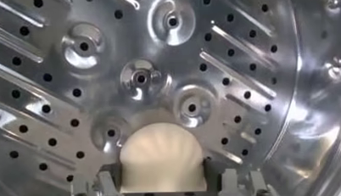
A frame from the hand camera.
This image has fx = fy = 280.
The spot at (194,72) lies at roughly 23.1cm from the camera.
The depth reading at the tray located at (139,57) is 21.9cm.
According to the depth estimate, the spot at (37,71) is 20.4cm from the camera.
